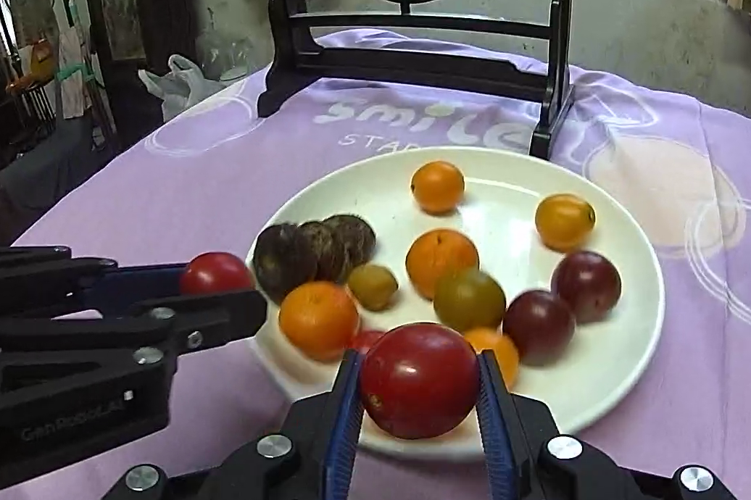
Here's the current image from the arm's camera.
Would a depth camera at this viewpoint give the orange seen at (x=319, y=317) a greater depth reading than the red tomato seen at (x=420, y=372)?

yes

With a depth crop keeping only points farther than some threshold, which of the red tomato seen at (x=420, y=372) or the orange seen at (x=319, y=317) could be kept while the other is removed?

the orange

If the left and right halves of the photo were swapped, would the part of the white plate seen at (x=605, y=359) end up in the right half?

no

